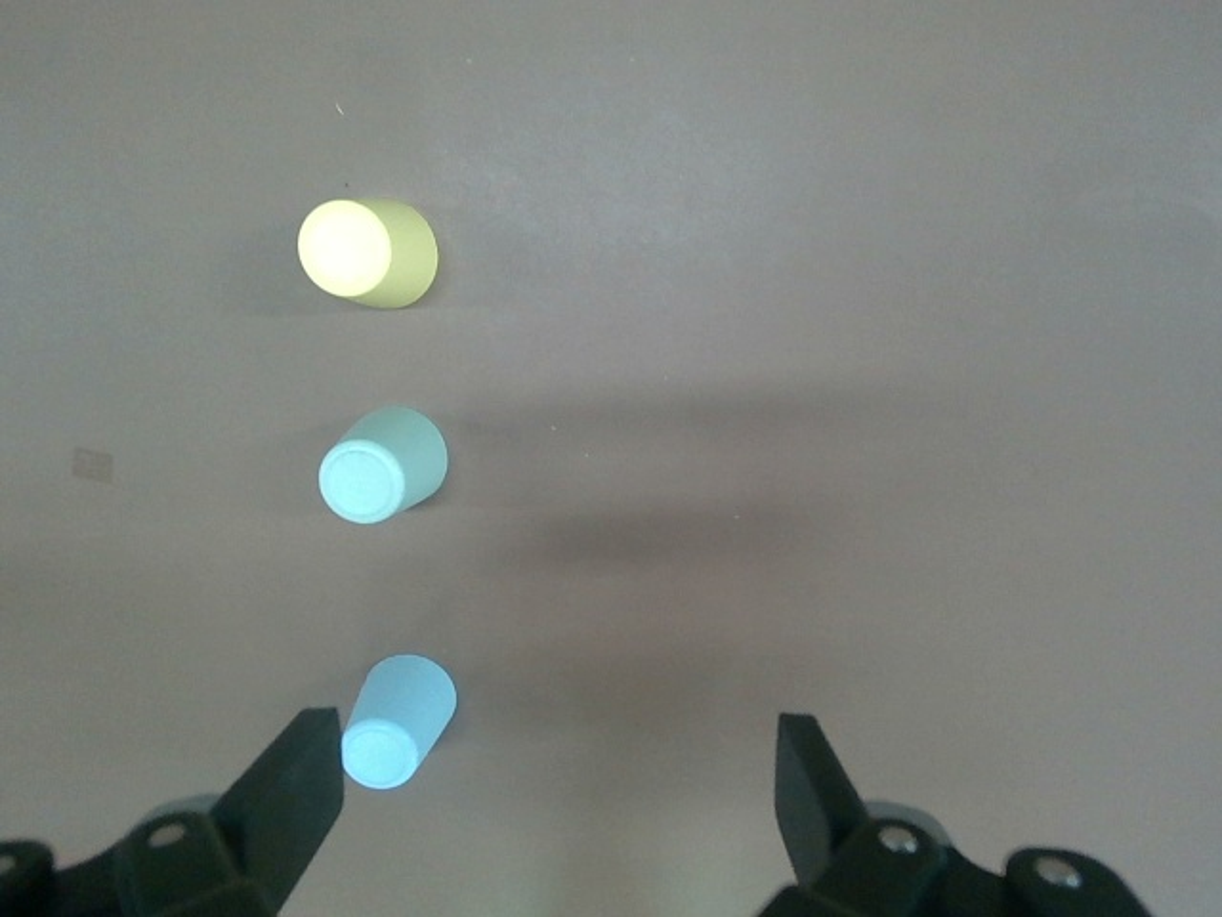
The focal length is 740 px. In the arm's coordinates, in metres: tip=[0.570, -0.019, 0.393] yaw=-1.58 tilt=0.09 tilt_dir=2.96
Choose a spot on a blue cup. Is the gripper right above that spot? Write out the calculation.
Blue cup: pixel (388, 463)
Where the gripper would land: (603, 435)
Error right in the image ~ -0.137 m
Error up in the image ~ -0.002 m
Image right, in the arm's axes = (cos(yaw), sin(yaw)) = (cos(-1.58), sin(-1.58)) = (-0.009, -1.000)
Image up, in the arm's axes = (-sin(yaw), cos(yaw)) = (1.000, -0.009)
Move = error right * image right + error up * image up = -0.137 * (-0.009, -1.000) + (-0.002) * (1.000, -0.009) = (-0.001, 0.137) m
Goal = tip + move = (0.570, -0.019) + (-0.001, 0.137) = (0.569, 0.118) m
Length of the move = sqrt((-0.001)**2 + 0.137**2) = 0.137 m
Lined up (within 0.02 m)? 0.137 >= 0.02, so no
